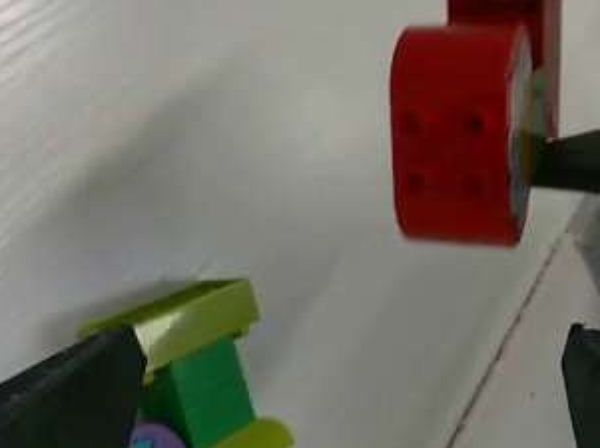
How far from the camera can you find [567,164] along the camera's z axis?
9.60 inches

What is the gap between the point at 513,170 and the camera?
0.21 meters

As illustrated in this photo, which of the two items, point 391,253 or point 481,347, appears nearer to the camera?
point 391,253

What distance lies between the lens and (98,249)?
320 mm

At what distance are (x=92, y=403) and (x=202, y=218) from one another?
225mm

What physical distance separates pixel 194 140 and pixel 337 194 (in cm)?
9.0

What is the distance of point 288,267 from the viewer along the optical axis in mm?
385

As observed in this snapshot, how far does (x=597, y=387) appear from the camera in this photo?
0.405 feet

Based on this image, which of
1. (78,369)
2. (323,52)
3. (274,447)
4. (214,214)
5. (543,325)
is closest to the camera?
(78,369)

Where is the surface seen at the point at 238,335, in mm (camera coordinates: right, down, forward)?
(-25, 47, 329)

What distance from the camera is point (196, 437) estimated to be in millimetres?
308

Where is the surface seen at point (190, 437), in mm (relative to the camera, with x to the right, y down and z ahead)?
(-42, 83, 306)

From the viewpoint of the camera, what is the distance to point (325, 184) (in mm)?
407

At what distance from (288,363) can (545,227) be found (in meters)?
0.26

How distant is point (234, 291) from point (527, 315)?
0.882 ft

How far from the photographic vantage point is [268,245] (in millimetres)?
379

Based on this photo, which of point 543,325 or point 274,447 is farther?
point 543,325

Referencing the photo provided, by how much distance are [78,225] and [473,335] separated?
26.6 centimetres

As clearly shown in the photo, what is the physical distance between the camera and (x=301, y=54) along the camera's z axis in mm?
404

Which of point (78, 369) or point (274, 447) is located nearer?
point (78, 369)

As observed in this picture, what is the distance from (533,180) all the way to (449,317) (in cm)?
22.9

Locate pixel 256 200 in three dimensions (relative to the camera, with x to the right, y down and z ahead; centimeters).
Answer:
(-2.0, -1.1, 37.5)

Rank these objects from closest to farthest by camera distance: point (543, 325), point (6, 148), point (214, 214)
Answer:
point (6, 148) → point (214, 214) → point (543, 325)
